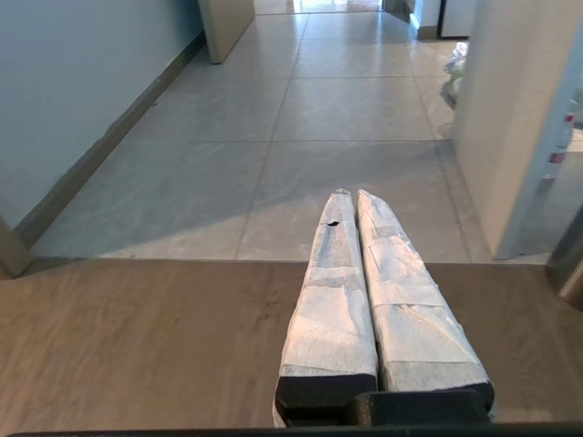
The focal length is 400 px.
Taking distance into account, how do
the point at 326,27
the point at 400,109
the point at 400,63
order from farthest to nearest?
the point at 326,27, the point at 400,63, the point at 400,109

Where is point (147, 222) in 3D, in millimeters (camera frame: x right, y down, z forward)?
(-423, 12, 1200)

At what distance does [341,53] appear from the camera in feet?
7.200

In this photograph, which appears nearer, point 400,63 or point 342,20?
point 400,63

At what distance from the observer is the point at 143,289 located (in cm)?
100.5

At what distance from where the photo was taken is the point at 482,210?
1051 millimetres

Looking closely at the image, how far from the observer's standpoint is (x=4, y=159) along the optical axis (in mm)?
1089

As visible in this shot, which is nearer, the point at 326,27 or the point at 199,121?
the point at 199,121

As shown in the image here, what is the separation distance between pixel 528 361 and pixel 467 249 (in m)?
0.319

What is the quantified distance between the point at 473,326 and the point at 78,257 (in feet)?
3.352

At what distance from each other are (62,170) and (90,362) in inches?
27.36

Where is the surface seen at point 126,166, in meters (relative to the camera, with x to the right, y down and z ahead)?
(-0.585, -0.184, 1.451)

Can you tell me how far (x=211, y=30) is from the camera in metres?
2.071

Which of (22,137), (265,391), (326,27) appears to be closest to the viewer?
(265,391)

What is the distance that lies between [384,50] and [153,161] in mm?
1444

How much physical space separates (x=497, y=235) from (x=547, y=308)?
0.656 ft

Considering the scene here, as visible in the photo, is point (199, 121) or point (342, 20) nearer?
point (199, 121)

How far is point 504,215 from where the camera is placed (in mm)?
896

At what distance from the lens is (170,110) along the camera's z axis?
1782 mm

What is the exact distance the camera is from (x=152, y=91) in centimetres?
185.1

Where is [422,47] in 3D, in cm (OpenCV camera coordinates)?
(74.0, -97.0, 219.5)

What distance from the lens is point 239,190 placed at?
50.59 inches

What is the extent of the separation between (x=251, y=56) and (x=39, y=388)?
1924mm
